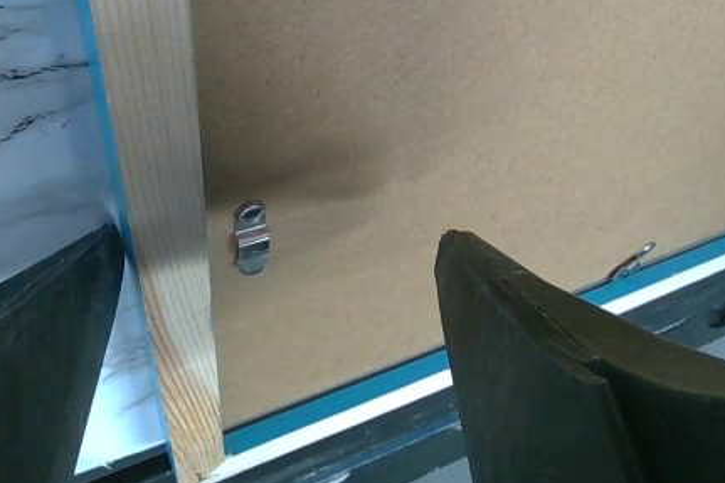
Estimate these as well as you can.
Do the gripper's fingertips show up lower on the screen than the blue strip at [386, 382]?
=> Nope
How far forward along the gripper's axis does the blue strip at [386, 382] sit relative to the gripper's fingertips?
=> 17 millimeters
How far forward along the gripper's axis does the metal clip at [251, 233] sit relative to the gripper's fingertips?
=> 13 millimeters
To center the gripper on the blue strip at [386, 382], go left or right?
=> Right
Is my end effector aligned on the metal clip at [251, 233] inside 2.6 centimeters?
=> Yep
